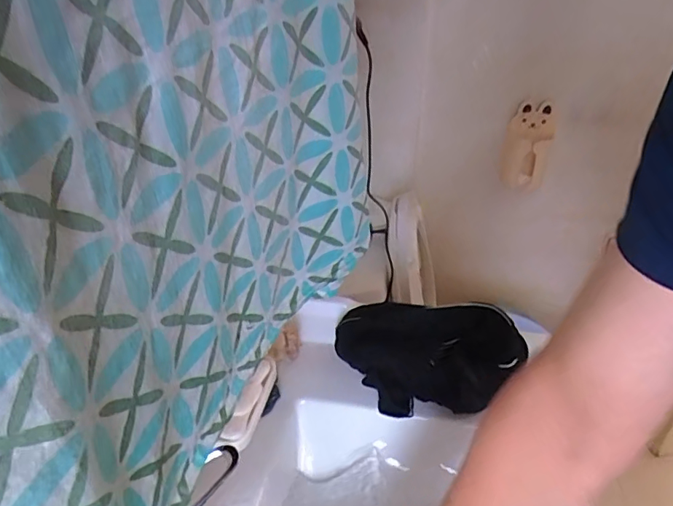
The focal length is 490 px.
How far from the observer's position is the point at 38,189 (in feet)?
0.504

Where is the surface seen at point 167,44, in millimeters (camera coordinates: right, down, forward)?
(-71, -88, 209)

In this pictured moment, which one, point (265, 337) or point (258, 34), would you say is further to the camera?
point (265, 337)

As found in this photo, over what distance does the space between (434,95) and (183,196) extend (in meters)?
1.304

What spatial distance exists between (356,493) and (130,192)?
56.1cm

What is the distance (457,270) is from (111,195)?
1.472 metres

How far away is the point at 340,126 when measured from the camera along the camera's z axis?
0.373 metres

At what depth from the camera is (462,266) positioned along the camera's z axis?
62.62 inches

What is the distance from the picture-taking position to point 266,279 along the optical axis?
0.351 metres

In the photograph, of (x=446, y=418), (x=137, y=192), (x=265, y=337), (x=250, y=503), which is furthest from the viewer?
(x=446, y=418)

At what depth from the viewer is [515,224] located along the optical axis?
152.2 centimetres

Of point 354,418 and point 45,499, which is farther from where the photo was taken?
point 354,418

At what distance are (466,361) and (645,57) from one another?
4.396 ft

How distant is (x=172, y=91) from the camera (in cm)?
22.0

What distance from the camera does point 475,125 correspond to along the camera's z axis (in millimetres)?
1569

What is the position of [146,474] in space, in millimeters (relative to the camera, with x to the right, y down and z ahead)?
(-92, 107, 238)

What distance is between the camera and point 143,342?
8.82 inches

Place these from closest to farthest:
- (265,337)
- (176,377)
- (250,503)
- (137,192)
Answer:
(137,192) → (176,377) → (265,337) → (250,503)

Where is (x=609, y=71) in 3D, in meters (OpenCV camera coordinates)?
(0.828, -0.547, 1.494)

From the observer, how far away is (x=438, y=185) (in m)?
1.529

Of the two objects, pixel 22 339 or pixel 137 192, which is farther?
pixel 137 192

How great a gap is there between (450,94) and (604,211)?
0.620 metres

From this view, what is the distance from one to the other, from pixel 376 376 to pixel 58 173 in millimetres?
535
